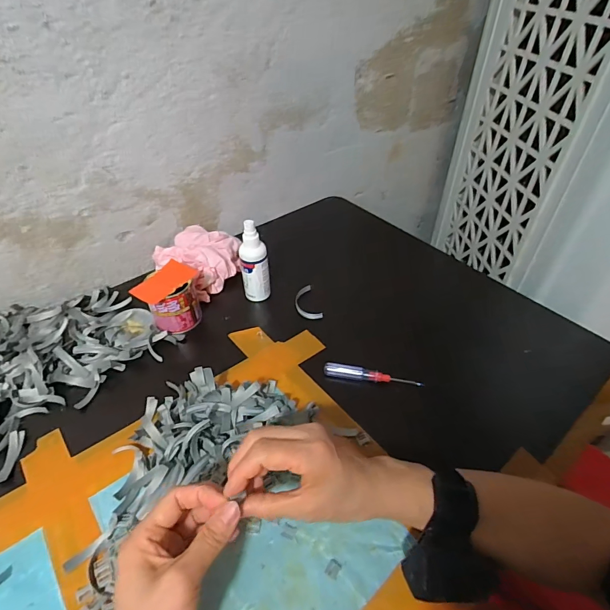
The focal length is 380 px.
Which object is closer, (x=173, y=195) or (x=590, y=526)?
(x=590, y=526)

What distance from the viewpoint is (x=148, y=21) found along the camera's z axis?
46.7 cm

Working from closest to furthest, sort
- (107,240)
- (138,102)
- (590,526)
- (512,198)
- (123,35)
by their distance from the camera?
(590,526) < (123,35) < (138,102) < (107,240) < (512,198)

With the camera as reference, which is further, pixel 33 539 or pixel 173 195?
pixel 173 195

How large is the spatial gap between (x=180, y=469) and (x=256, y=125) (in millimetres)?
529

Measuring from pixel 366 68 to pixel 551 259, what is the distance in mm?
485

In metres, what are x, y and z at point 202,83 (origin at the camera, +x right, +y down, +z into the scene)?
(-0.147, -0.319, 0.548)

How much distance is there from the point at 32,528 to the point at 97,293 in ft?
1.09

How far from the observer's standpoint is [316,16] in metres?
0.60

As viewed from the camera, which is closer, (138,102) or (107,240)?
(138,102)

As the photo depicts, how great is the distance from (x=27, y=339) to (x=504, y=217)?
824 mm

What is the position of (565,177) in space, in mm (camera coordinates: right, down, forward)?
(403, -198, 589)

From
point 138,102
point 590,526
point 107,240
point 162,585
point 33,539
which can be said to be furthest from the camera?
point 107,240

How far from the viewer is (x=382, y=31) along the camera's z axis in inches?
27.26

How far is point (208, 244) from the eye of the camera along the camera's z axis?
59.9 centimetres

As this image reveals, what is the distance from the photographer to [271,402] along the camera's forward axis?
1.402 ft

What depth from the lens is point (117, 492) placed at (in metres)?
0.38

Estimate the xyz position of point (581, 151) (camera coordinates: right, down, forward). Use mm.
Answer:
(403, -225, 556)

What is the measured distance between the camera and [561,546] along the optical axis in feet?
1.06

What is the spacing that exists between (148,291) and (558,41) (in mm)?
707

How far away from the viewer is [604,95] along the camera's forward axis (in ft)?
1.67

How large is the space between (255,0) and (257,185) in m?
0.26

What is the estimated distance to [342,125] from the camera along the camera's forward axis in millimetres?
762
